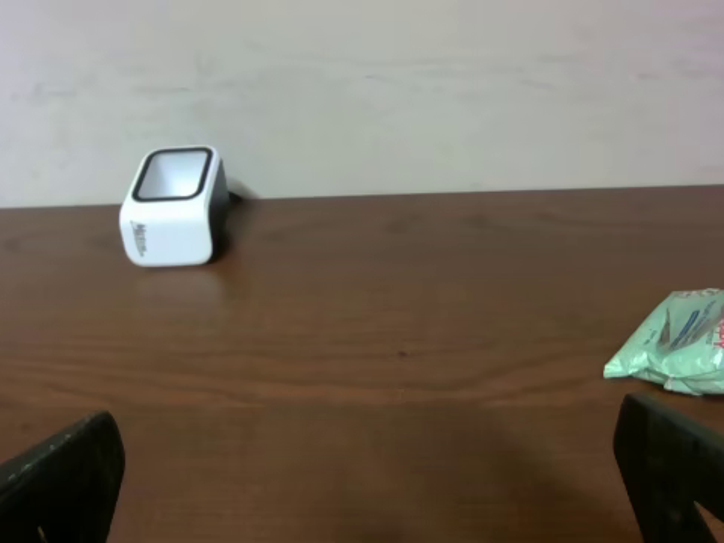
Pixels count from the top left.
Query: What is the true 3D distance from the spot at pixel (468,450) to the spot at pixel (423,293), in millimetres? Leave out the unit.
Result: 164
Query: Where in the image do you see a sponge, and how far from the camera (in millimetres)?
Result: Not in this picture
